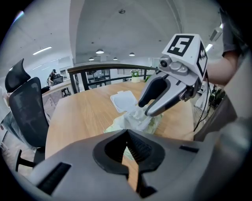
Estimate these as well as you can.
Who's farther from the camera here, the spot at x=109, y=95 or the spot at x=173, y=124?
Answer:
The spot at x=109, y=95.
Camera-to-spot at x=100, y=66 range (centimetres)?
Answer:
About 67.2 cm.
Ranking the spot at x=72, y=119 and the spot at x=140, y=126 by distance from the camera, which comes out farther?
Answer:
The spot at x=72, y=119.
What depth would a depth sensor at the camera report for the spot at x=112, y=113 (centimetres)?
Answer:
About 25.7 cm.
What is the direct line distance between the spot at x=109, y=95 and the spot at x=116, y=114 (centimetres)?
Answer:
About 21.6 cm.
